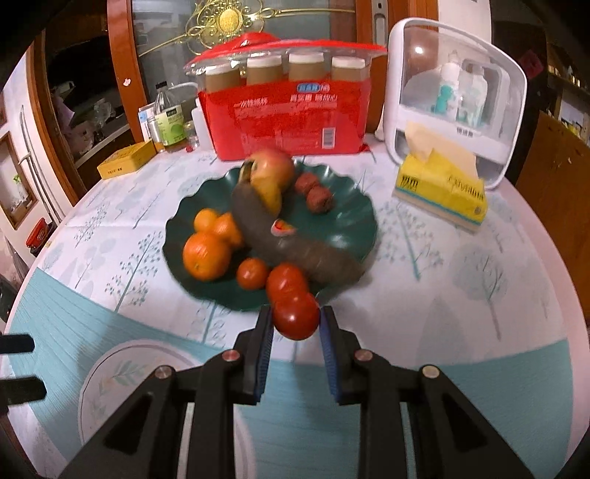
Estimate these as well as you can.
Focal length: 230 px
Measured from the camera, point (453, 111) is 0.243 metres away.
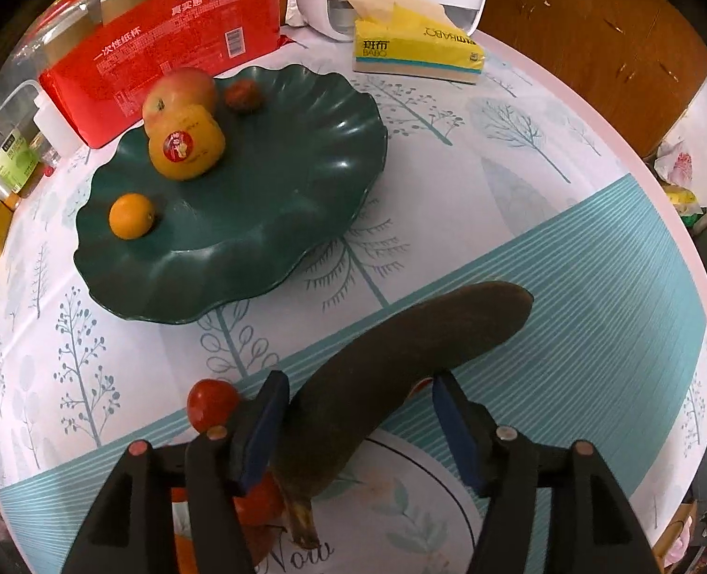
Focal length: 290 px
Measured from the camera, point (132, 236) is 0.146 metres away.
